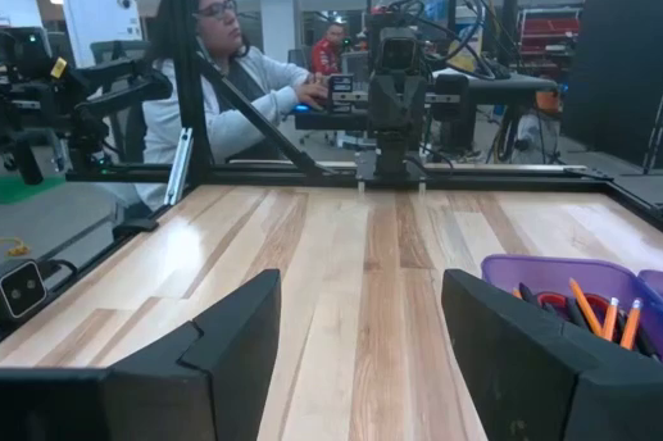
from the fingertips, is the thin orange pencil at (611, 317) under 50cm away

Yes.

